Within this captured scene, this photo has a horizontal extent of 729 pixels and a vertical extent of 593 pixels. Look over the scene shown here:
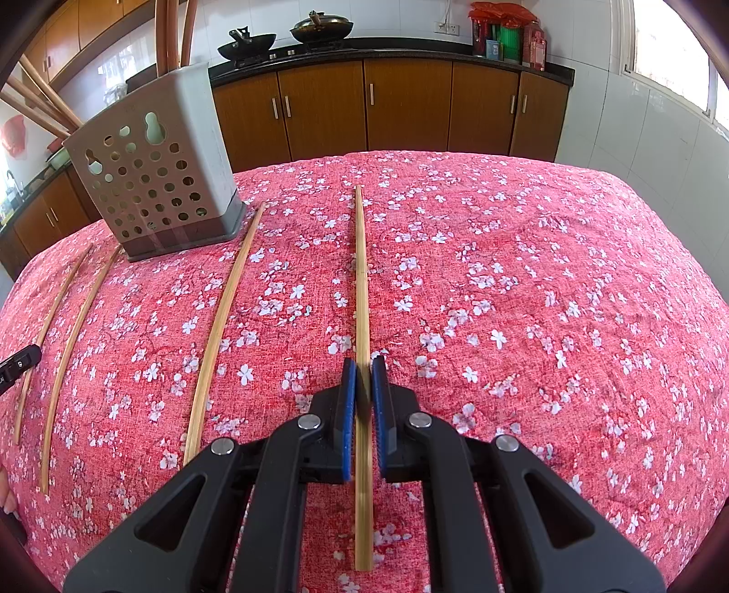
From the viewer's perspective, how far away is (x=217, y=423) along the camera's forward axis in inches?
4.42

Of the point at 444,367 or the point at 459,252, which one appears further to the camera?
the point at 459,252

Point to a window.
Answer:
[674, 50]

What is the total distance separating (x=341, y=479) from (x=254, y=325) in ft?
0.349

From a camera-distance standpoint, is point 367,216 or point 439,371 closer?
point 439,371

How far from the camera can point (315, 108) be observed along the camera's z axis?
1.062 meters

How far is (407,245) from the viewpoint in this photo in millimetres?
190

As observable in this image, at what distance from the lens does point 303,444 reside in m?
0.070

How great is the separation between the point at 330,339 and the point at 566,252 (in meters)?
0.194

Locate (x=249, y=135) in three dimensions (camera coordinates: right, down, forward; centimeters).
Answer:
(-54.5, -76.7, 110.5)

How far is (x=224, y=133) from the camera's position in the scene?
1.067 meters

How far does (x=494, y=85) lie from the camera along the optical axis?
0.987m

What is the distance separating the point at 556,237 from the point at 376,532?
0.795ft

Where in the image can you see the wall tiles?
[638,132]

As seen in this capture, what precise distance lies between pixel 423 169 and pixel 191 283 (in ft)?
0.806

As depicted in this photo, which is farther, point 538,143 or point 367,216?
point 538,143

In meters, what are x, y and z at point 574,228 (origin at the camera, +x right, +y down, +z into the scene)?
(0.199, -0.064, 0.206)

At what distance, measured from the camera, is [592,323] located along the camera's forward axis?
13.6cm

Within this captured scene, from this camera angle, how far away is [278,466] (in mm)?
59
